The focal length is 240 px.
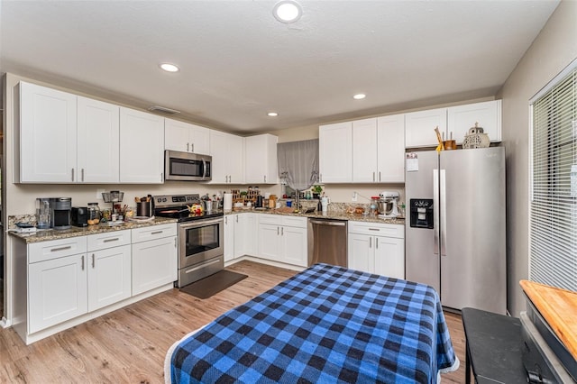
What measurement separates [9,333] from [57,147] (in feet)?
5.80

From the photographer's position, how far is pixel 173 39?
1824 mm

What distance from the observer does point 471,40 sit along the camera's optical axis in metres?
1.84

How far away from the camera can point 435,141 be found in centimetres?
303

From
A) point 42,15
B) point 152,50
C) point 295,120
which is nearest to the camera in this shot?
point 42,15

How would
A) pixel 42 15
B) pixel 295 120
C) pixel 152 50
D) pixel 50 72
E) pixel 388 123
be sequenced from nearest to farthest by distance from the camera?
pixel 42 15, pixel 152 50, pixel 50 72, pixel 388 123, pixel 295 120

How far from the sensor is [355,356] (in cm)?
89

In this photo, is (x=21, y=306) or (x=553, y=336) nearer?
(x=553, y=336)

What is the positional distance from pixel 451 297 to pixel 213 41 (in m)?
3.36

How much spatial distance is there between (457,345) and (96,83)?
4.35 m

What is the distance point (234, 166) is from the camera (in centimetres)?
457

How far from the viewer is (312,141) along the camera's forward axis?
427 cm

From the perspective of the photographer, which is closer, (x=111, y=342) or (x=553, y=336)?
(x=553, y=336)

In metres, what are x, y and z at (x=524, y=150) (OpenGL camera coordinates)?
(2.06, 0.36, -2.11)

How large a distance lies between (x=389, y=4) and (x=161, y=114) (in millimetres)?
3359

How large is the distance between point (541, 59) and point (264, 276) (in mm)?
3666

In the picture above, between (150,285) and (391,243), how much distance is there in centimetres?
300

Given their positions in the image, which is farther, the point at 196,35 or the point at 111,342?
the point at 111,342

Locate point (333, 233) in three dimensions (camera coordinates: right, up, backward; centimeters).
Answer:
(64, -58, -344)

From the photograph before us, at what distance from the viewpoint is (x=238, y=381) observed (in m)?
0.80

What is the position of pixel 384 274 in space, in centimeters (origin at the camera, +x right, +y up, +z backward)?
(122, -104, -305)

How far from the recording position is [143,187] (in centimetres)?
347

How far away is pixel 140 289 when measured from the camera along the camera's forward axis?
111 inches
